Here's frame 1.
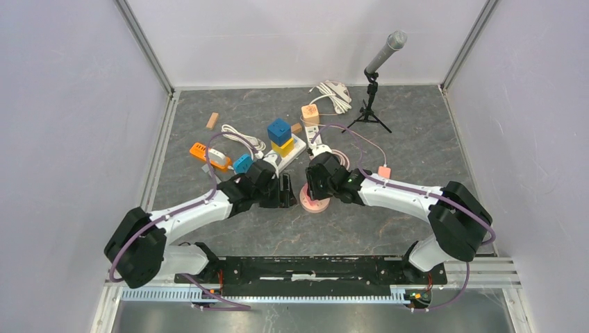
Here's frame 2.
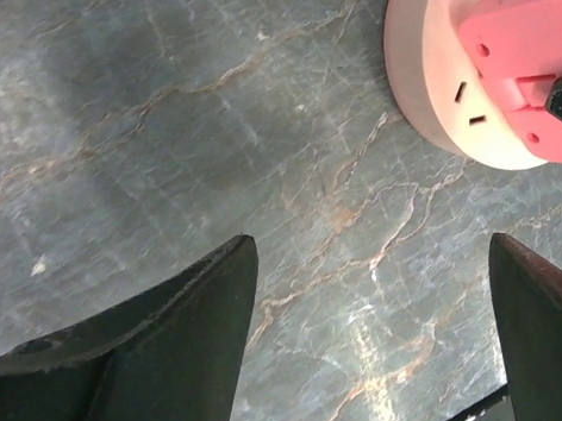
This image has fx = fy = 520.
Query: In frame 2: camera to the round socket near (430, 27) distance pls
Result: Roughly 6.4 in from the viewpoint.
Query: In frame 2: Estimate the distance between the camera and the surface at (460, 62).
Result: Roughly 6.7 in.
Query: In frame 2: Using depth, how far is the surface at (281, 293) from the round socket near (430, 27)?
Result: Estimated: 4.6 in.
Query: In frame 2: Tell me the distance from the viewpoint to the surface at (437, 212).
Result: Its depth is about 8.8 in.
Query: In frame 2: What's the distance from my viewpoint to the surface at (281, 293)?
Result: Roughly 8.4 in.
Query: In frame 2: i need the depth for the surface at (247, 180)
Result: I'd estimate 7.6 in.
